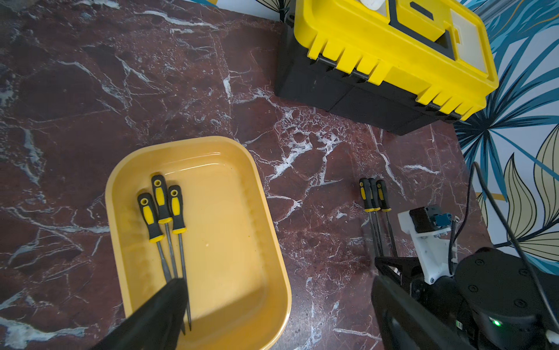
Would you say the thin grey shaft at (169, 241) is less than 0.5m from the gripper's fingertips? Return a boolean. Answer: True
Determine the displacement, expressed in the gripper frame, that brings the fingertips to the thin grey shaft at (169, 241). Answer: Left: 0.145m, down: 0.104m and forward: 0.132m
